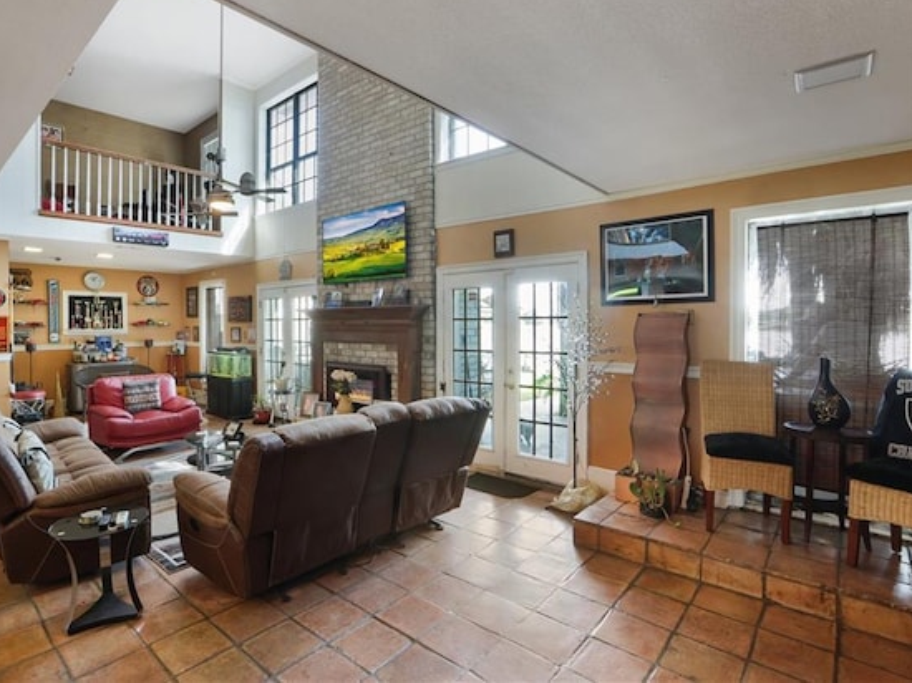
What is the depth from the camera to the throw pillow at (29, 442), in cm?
320.1
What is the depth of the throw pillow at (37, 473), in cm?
298.0
